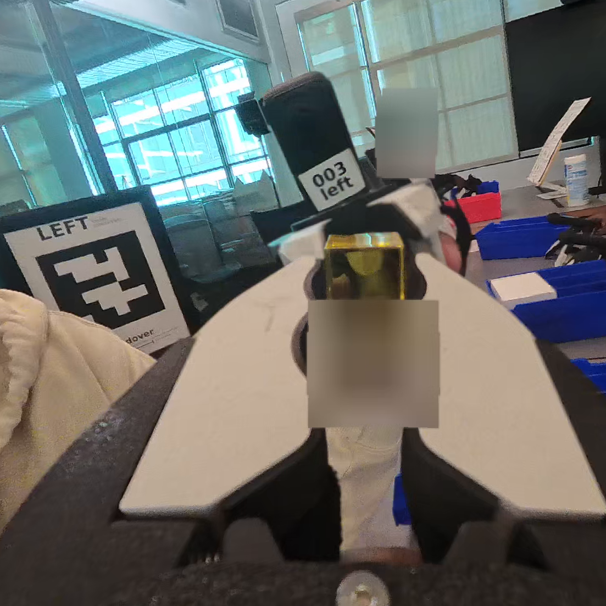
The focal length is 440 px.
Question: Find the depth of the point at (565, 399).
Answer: 7.4 centimeters

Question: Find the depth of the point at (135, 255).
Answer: 82.9 centimeters

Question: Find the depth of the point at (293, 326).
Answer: 9.9 centimeters

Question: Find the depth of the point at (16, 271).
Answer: 74.3 centimeters

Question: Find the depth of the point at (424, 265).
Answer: 11.4 centimeters

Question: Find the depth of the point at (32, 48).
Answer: 395.1 centimeters

